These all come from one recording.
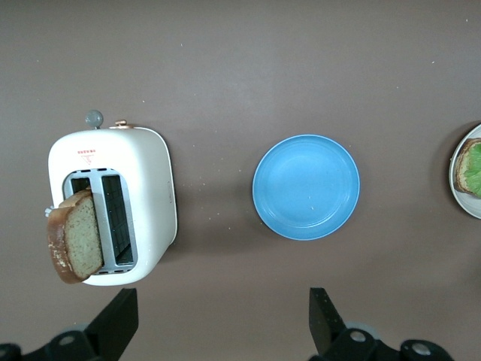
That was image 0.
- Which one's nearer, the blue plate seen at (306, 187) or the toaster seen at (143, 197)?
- The toaster.
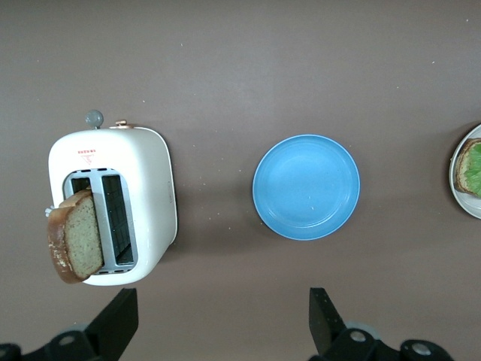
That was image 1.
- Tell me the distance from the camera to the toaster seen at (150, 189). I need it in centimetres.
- About 42.0 cm.
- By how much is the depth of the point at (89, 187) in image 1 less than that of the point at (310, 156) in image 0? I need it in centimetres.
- 13.2 cm.
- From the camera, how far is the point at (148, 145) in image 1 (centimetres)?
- About 44.5 cm.
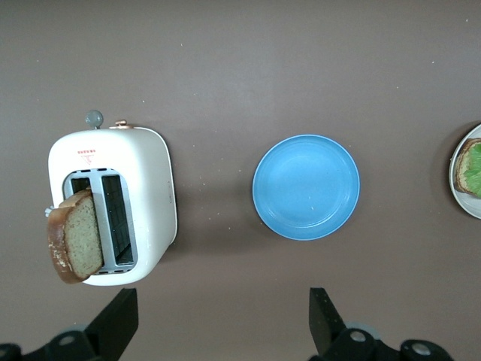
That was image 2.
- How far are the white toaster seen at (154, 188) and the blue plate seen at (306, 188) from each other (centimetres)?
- About 27.9 cm.
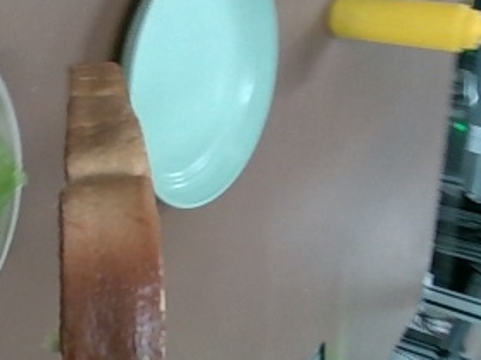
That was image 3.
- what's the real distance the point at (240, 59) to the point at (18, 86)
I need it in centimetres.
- About 24.1 cm.
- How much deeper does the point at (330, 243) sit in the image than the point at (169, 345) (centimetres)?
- About 32.2 cm.
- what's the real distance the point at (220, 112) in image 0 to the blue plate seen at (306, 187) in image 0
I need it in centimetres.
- About 21.3 cm.
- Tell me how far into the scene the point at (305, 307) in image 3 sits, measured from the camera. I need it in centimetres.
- About 88.0 cm.
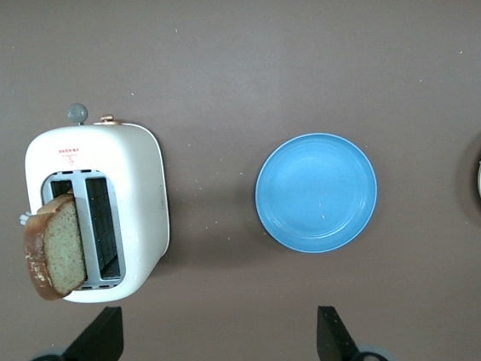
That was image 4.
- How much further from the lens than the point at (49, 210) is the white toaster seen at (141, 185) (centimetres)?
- About 7.0 cm.
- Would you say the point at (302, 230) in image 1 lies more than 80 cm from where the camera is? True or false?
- False.
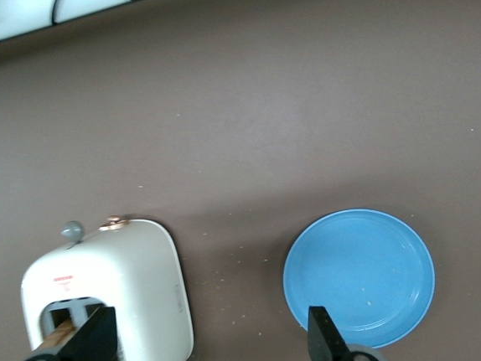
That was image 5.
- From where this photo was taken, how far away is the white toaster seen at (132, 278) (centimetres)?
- About 34.3 cm.
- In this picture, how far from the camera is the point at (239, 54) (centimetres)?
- About 45.8 cm.
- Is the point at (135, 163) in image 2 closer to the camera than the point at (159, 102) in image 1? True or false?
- True.
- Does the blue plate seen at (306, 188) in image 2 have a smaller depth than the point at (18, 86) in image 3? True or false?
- False.
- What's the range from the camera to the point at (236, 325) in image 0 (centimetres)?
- About 60.9 cm.
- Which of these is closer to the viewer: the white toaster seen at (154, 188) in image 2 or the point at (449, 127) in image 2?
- The white toaster seen at (154, 188) in image 2.
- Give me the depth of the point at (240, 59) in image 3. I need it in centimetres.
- About 56.6 cm.
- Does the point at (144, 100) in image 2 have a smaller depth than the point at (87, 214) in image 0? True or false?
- False.
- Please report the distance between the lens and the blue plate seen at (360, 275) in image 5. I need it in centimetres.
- About 45.3 cm.
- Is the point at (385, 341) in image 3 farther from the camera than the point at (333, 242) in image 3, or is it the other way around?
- The point at (385, 341) in image 3.
